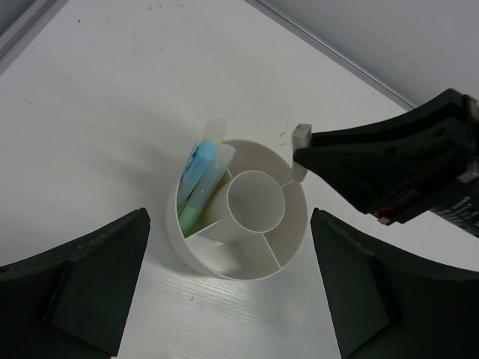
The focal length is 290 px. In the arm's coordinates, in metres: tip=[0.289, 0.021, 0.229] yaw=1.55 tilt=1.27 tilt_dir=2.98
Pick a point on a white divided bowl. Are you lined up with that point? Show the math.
White divided bowl: pixel (257, 257)
Spot straight below the gripper: (157, 260)
Gap right in the picture ≈ 0.102 m
Gap up in the picture ≈ 0.001 m
Picture right, in the arm's axes = (cos(yaw), sin(yaw)) = (cos(1.55), sin(1.55)) = (0.021, 1.000)
Picture up, in the arm's axes = (-sin(yaw), cos(yaw)) = (-1.000, 0.021)
Move = gap right × picture right + gap up × picture up = 0.102 × (0.021, 1.000) + 0.001 × (-1.000, 0.021) = (0.001, 0.102) m
Target = tip + move = (0.289, 0.021) + (0.001, 0.102) = (0.290, 0.123) m
Length of the move = √(0.001² + 0.102²) = 0.102 m
Lined up (within 0.02 m)? 0.102 ≥ 0.02, so no
